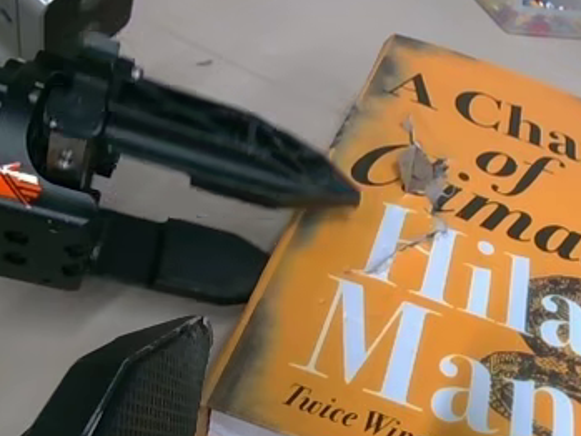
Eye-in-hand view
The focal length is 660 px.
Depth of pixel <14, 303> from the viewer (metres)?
Approx. 0.249 m.
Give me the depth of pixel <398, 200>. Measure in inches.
Approx. 9.0 in.
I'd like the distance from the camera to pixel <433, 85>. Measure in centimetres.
Approx. 28.3 cm.
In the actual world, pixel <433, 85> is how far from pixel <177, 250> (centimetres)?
Approx. 13.0 cm.
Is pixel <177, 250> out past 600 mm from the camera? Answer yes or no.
No.
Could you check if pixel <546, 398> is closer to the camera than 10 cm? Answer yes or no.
No.
